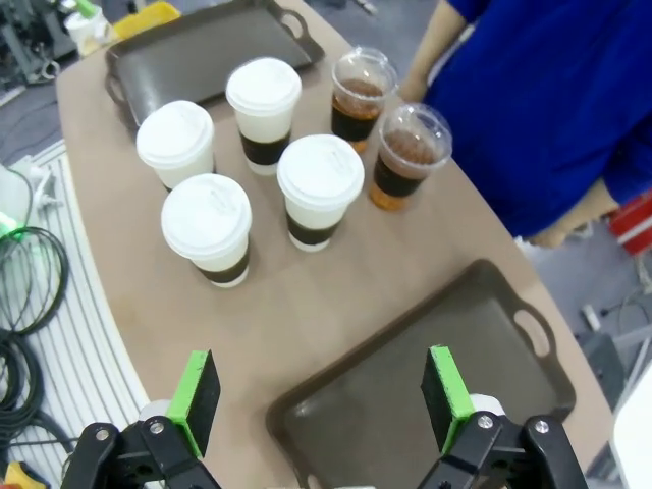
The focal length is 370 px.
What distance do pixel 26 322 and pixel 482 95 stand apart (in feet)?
3.062

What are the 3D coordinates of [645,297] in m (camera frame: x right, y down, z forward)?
(1.938, 0.268, 1.637)

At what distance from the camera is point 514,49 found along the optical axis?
0.452 metres

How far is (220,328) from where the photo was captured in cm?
46.1

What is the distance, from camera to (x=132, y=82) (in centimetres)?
58.8

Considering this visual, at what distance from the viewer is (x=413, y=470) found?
1.365ft

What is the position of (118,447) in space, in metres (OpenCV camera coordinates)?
(-0.057, 0.053, 0.081)

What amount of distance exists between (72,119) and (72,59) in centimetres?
189.4

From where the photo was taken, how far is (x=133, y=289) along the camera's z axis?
46.4cm

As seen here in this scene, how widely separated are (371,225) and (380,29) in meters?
2.053

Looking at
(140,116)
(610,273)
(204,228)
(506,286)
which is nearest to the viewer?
(204,228)

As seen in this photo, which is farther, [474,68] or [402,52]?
[402,52]

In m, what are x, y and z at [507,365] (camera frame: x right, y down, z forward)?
(0.266, 0.163, 0.482)

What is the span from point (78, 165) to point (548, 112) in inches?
30.17

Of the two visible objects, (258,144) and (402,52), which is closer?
(258,144)

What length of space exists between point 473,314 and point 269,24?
27.33 inches

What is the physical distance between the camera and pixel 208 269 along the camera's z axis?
1.282 ft

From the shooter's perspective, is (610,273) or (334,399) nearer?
(334,399)

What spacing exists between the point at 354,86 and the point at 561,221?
0.498 meters

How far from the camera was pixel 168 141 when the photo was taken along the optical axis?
355mm

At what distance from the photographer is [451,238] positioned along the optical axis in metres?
0.549

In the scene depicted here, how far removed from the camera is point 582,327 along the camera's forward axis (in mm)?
1517

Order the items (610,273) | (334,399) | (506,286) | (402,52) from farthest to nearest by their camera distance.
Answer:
1. (402,52)
2. (610,273)
3. (506,286)
4. (334,399)
